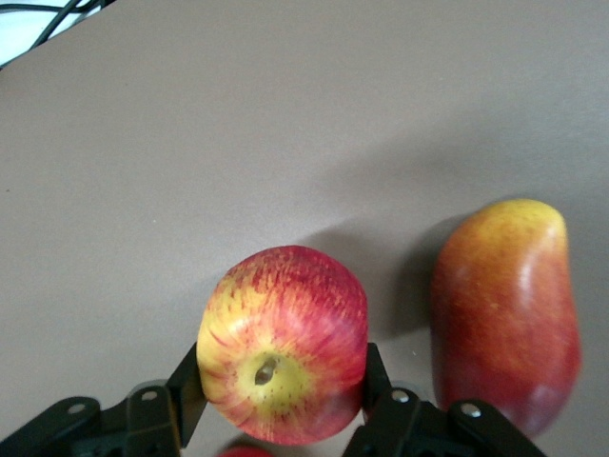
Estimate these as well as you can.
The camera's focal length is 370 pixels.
Say the depth of the apple seen at column 285, row 323.
(A) 23 cm
(B) 43 cm
(C) 12 cm
-> C
Could you tell me how far apart pixel column 103, row 152 and the oblong red-yellow mango-like fruit seen at column 504, row 314 really are?
(A) 26 cm
(B) 15 cm
-> A
At what distance from the camera does the oblong red-yellow mango-like fruit seen at column 504, row 314 appear?
(A) 63 cm
(B) 32 cm
(C) 16 cm
-> C
